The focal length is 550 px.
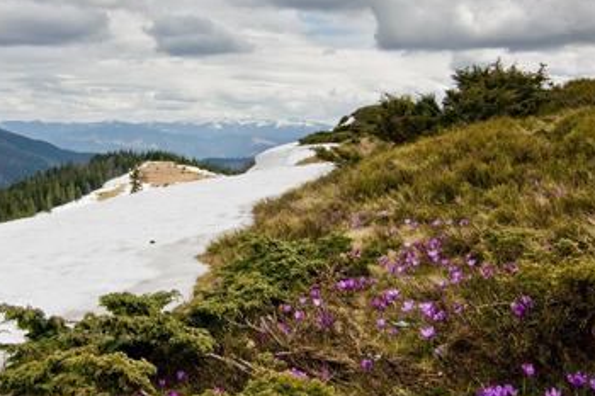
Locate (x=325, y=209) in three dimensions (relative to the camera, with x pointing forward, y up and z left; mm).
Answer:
(9354, -197, -432)

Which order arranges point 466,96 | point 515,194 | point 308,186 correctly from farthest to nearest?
point 466,96 > point 308,186 > point 515,194

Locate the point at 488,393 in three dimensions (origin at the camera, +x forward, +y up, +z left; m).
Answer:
(3.20, -1.07, -1.02)

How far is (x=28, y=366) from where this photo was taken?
343 centimetres

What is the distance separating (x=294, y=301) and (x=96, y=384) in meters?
2.35

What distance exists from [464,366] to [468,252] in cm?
251

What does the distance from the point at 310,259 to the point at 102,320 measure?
2.55m

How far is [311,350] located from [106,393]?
1534mm

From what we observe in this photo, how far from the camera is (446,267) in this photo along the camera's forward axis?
5580mm

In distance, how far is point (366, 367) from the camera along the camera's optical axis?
3.85 meters

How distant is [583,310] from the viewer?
3737 mm

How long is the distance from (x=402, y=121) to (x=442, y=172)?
562 cm

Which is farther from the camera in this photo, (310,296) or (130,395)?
(310,296)

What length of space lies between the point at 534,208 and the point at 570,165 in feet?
6.06

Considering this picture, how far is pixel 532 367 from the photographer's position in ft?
10.8

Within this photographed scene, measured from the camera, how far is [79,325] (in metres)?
4.66

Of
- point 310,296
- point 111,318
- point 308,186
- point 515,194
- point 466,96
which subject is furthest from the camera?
point 466,96

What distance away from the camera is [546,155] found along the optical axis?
8.96 meters

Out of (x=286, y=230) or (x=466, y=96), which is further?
(x=466, y=96)

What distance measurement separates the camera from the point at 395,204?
8.31 meters

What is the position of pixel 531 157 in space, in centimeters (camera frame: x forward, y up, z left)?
(908, 65, -359)

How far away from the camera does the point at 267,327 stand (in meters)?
4.62
